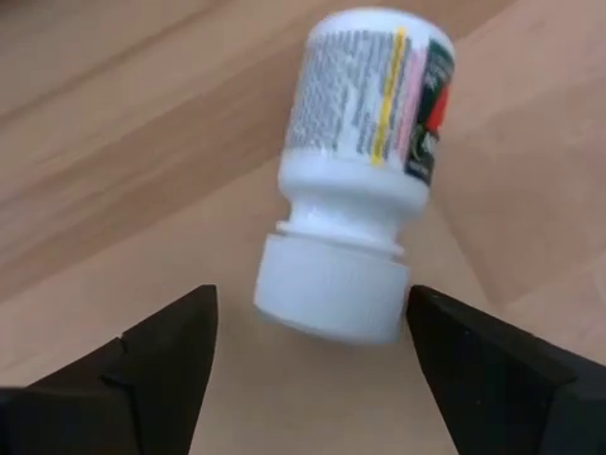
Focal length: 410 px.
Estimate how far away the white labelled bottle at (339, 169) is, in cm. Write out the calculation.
Real span ≈ 3.2 cm
Opposite edges: (280, 158), (429, 187)
Span in the image = √((429 − 280)² + (187 − 158)²) = 152 px
Depth = focal length × real span ÷ span in the image = 410 × 3.2 ÷ 152 = 8.6 cm
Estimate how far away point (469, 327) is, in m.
0.079
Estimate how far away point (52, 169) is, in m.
0.125
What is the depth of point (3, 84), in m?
0.129
